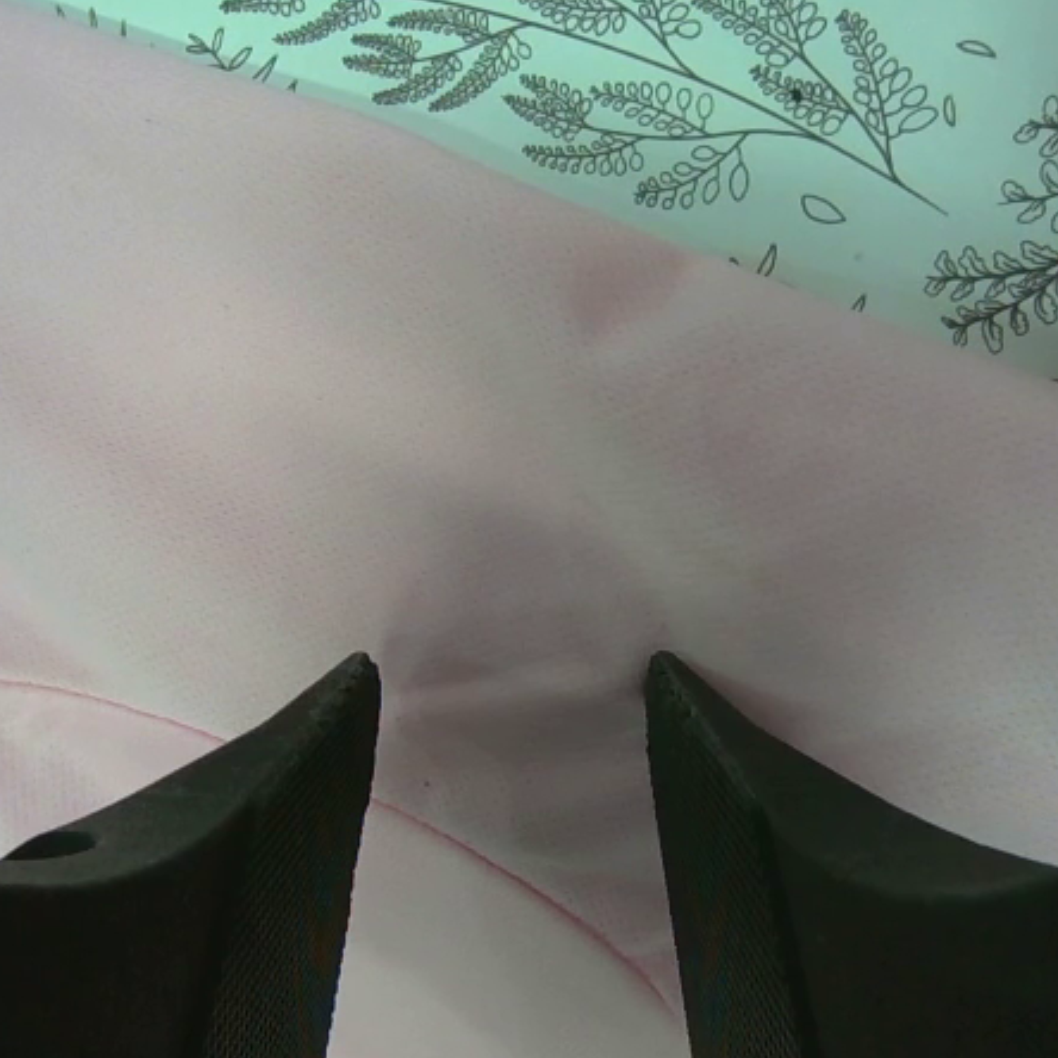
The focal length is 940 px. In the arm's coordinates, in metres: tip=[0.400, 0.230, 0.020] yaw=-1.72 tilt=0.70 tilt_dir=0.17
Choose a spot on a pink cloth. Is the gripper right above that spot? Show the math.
Pink cloth: pixel (175, 389)
Where the gripper would land: (519, 663)
Offset right in the image ≈ -0.063 m
Offset up in the image ≈ 0.043 m
Image right, in the arm's axes = (cos(yaw), sin(yaw)) = (cos(-1.72), sin(-1.72)) = (-0.149, -0.989)
Image up, in the arm's axes = (-sin(yaw), cos(yaw)) = (0.989, -0.149)
Move = offset right × image right + offset up × image up = -0.063 × (-0.149, -0.989) + 0.043 × (0.989, -0.149) = (0.052, 0.056) m
Target = tip + move = (0.400, 0.230) + (0.052, 0.056) = (0.452, 0.286) m
Distance to move = √(0.052² + 0.056²) = 0.076 m
Lined up (within 0.02 m)? 0.076 ≥ 0.02, so no
